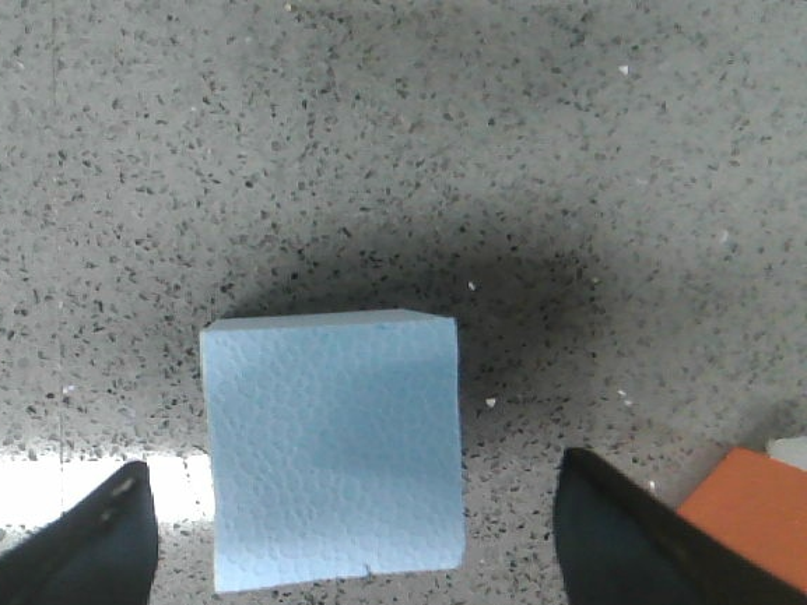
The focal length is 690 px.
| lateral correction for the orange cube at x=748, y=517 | right |
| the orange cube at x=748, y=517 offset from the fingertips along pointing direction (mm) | 76 |
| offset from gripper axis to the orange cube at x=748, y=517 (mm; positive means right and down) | [114, 57] |
